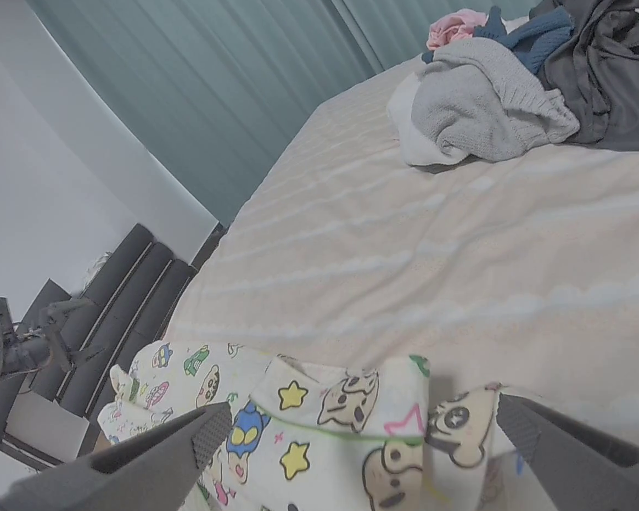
Question: How far is the point at (122, 92) from me, looking through this camera in m? Just the number.
Answer: 1.56

Question: So how far away from us is the point at (281, 131) in this picture in m? Just the number.
Answer: 1.67

Question: Is it the point at (188, 263) or the point at (333, 432) that's closer to the camera?
Answer: point at (333, 432)

Question: Tell me how far into the scene the point at (576, 350) sits, measured from the camera. Report lengths in m. Just the number.
Answer: 0.12

